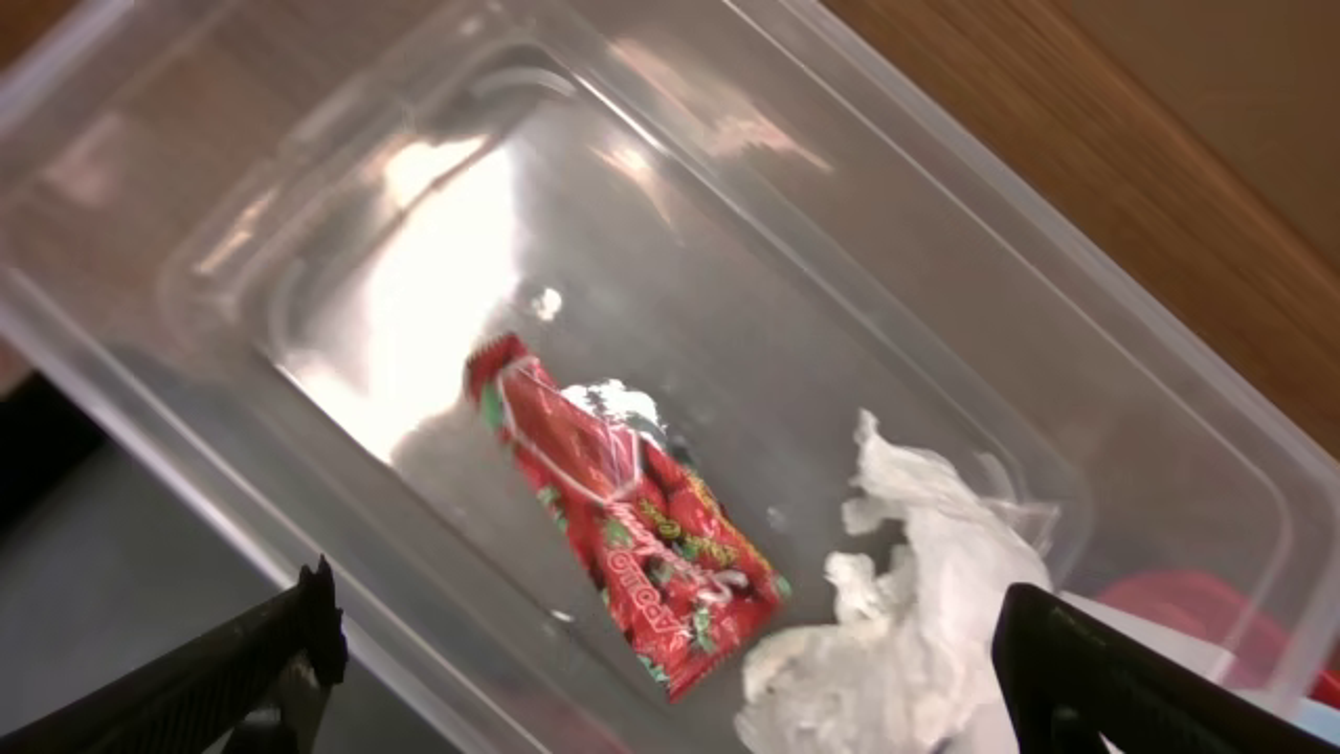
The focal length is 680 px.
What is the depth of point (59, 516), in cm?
22.9
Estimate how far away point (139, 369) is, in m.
0.229
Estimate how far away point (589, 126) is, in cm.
26.8
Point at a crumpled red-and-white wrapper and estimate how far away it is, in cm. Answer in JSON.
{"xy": [629, 526], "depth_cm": 23.5}
